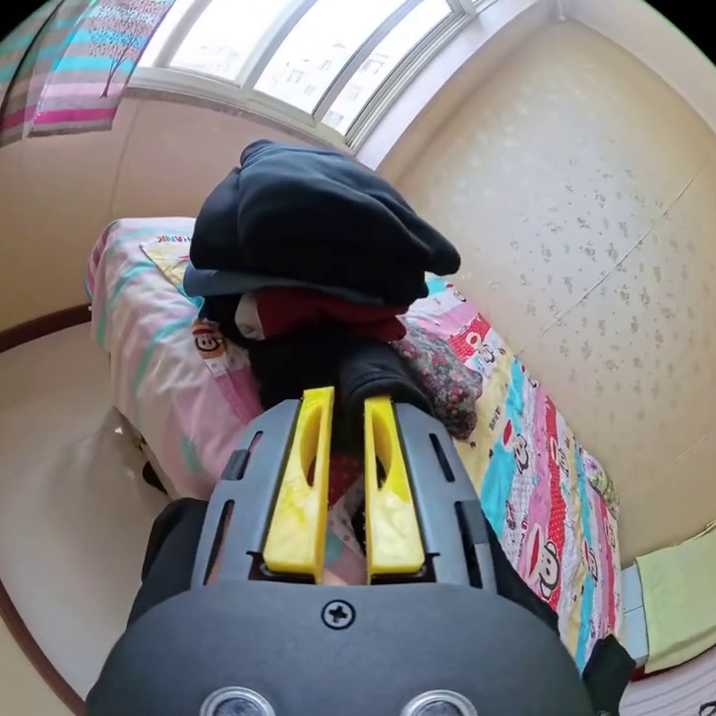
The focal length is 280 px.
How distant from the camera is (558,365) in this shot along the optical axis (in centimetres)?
149.3

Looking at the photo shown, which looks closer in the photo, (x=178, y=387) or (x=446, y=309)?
(x=178, y=387)

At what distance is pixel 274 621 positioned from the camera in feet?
0.121

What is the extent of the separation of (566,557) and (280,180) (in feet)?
3.586

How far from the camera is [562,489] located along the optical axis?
831 millimetres

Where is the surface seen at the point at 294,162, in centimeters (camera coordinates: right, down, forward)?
(-7.0, -22.8, 27.7)

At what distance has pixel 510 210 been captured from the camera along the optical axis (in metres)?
1.429

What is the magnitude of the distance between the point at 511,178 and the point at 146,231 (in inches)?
72.43

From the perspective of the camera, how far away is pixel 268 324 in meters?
0.354

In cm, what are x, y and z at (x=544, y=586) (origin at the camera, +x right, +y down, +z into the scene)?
(47.5, 53.8, 43.5)

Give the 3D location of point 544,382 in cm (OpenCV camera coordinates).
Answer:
(120.7, 11.8, 156.5)

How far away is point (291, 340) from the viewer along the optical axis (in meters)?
0.350

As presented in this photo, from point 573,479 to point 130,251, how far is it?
1.748 metres

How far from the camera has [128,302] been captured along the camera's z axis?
371mm

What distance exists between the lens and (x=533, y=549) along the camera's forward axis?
1.673 feet

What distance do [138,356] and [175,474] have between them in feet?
0.640

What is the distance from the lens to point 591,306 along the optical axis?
1302mm

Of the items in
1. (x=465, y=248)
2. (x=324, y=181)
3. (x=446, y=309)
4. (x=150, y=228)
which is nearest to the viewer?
(x=324, y=181)

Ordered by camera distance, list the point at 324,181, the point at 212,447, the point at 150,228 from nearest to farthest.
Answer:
the point at 324,181, the point at 212,447, the point at 150,228

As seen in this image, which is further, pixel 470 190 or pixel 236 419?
pixel 470 190

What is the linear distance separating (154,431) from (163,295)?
21.9cm

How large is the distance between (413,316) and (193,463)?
0.790 meters

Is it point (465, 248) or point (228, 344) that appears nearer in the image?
point (228, 344)
